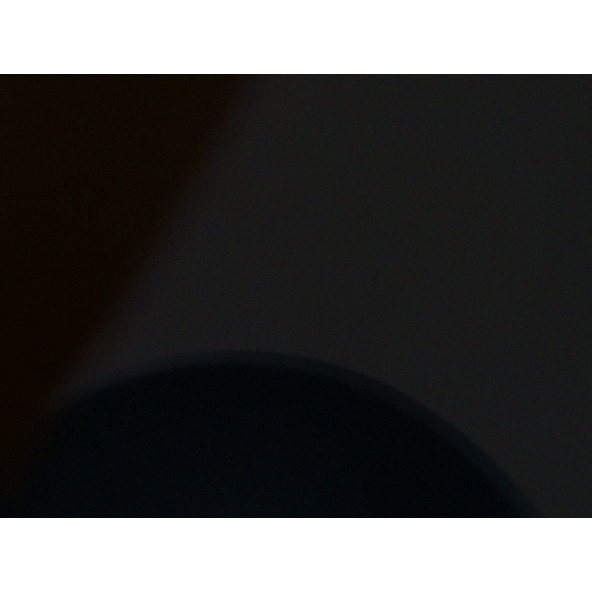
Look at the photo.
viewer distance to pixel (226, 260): 40.4 cm
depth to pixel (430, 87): 45.9 cm
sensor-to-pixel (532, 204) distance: 39.9 cm
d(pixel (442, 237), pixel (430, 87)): 10.2 cm
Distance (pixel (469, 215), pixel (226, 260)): 10.7 cm
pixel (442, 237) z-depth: 39.4 cm
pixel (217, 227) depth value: 41.8 cm
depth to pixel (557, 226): 38.8 cm
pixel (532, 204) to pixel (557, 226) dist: 1.7 cm
